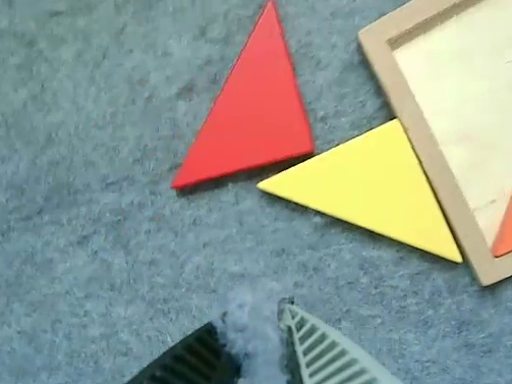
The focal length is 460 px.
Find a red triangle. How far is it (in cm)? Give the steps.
Position in the image: (251, 107)
Opposite edges: (220, 92), (312, 140)
Apparent size = √((312 - 220)² + (140 - 92)²) = 104 px
Real size ≈ 4.5 cm
Depth = focal length · real size / apparent size = 460 · 4.5 / 104 = 19.9 cm
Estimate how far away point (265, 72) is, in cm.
19.6
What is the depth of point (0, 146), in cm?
22.6
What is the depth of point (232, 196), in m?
0.214
